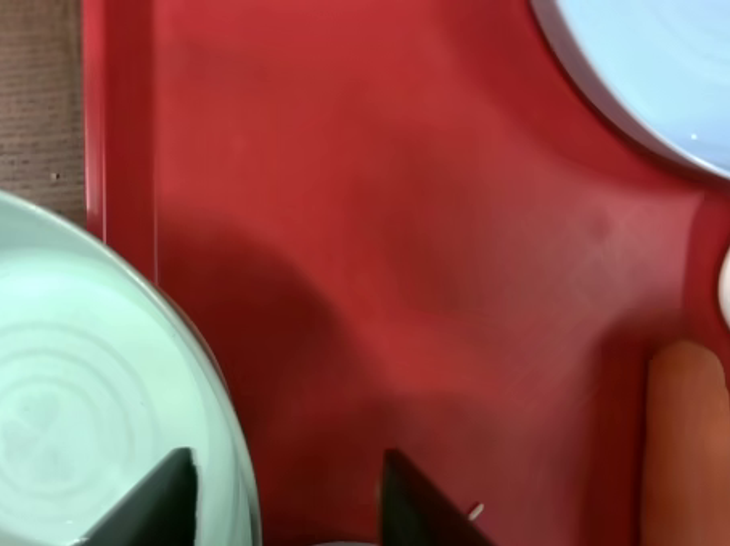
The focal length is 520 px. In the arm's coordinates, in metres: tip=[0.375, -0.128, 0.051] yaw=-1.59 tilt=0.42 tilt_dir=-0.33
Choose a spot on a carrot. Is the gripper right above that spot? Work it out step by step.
Carrot: pixel (690, 543)
Going straight down, the gripper lands at: (262, 395)
Gap right in the picture ≈ 0.127 m
Gap up in the picture ≈ -0.044 m
Picture right, in the arm's axes = (cos(yaw), sin(yaw)) = (cos(-1.59), sin(-1.59)) = (-0.019, -1.000)
Picture up, in the arm's axes = (-sin(yaw), cos(yaw)) = (1.000, -0.019)
Move = gap right × picture right + gap up × picture up = 0.127 × (-0.019, -1.000) + (-0.044) × (1.000, -0.019) = (-0.046, -0.126) m
New position = tip + move = (0.375, -0.128) + (-0.046, -0.126) = (0.329, -0.254) m
Distance to move = √((-0.046)² + (-0.126)²) = 0.134 m
Lined up (within 0.02 m)? 0.134 ≥ 0.02, so no
